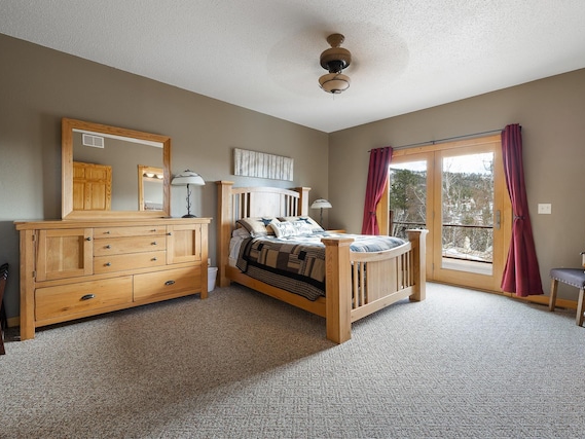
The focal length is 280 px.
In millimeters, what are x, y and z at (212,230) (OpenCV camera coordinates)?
(-1115, 158, 3903)

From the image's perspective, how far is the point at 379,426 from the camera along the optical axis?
53.7 inches

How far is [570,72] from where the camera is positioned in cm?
295

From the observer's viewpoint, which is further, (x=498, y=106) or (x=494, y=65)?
(x=498, y=106)

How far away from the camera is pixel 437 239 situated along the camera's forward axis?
4033 millimetres

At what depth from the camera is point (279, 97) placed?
3.77 metres

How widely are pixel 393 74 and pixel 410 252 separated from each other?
1991 mm

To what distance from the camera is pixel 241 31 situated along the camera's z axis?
7.86 ft

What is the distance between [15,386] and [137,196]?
1978 millimetres

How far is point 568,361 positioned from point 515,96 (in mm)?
2962

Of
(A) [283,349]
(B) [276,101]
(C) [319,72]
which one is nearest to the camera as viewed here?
(A) [283,349]

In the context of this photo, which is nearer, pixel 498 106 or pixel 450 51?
pixel 450 51

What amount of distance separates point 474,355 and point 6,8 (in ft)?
14.5

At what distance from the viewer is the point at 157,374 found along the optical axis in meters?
1.81

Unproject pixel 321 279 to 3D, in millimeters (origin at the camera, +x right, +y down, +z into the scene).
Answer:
(256, 524, 2427)

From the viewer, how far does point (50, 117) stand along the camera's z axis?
109 inches

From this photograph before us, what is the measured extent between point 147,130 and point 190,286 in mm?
1909

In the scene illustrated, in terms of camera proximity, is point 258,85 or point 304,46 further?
point 258,85

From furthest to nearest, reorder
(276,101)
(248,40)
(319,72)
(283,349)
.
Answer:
(276,101) → (319,72) → (248,40) → (283,349)

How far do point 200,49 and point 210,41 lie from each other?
191 millimetres

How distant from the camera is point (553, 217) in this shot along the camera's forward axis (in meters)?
3.08

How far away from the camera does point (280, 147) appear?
466cm

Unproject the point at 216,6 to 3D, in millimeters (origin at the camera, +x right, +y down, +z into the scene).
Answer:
(-574, -1614, 2119)
